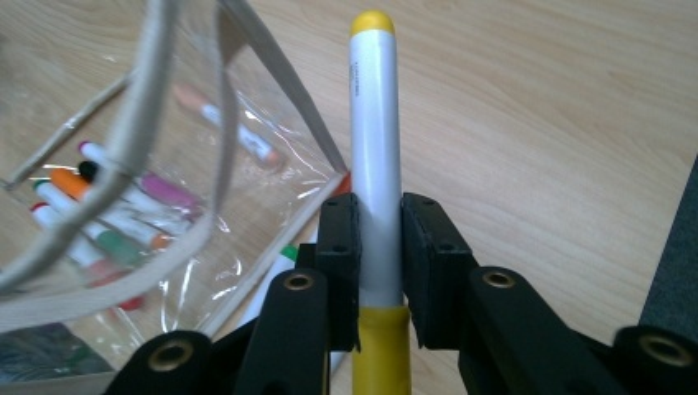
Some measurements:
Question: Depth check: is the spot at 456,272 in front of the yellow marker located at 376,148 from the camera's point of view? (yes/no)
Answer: yes

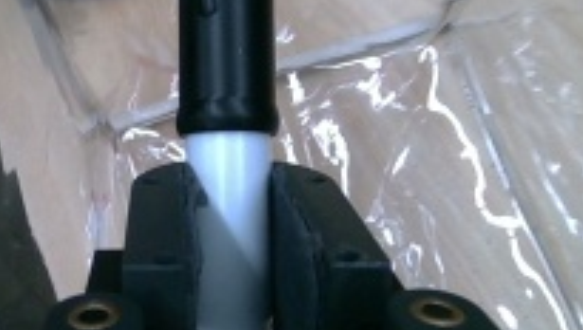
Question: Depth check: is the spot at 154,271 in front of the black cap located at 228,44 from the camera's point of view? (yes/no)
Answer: yes

